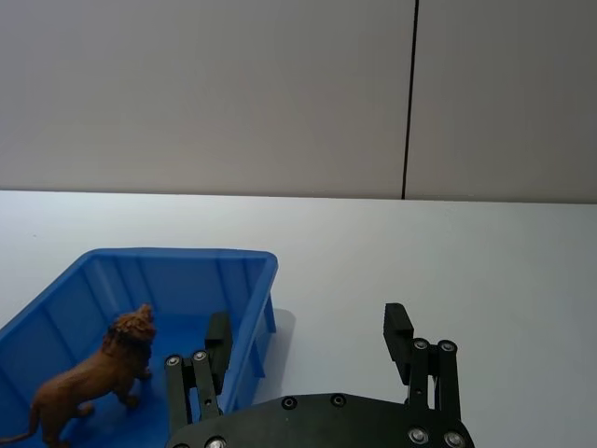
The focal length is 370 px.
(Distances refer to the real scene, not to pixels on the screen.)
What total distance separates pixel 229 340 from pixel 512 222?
0.409 m

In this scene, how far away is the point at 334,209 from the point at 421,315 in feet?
0.690

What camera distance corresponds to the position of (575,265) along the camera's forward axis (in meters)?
0.372

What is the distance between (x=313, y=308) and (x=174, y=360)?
0.213 metres

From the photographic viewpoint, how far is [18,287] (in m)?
0.413

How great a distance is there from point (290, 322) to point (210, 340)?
7.29 inches

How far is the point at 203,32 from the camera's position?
1.526ft

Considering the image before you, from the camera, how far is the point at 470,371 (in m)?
0.280

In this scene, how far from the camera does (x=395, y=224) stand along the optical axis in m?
0.462

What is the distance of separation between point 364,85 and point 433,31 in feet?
0.313

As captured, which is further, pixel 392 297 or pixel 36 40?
pixel 36 40

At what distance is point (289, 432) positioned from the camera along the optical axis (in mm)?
102

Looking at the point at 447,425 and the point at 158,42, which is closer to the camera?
the point at 447,425

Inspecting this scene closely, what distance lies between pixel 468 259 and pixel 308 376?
221 millimetres

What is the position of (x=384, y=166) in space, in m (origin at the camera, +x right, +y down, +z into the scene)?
(0.121, -0.080, 0.508)

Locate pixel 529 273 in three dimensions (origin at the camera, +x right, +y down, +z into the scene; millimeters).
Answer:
(234, 50, 367)

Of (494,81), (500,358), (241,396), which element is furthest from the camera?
(494,81)

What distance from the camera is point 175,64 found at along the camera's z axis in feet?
1.615

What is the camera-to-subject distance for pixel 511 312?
0.327 meters

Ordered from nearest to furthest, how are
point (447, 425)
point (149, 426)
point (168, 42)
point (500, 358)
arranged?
point (447, 425)
point (149, 426)
point (500, 358)
point (168, 42)

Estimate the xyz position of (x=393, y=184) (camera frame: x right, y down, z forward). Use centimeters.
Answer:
(13.5, -5.6, 51.8)

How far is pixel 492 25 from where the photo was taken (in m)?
0.399

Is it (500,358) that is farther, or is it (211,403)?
(500,358)
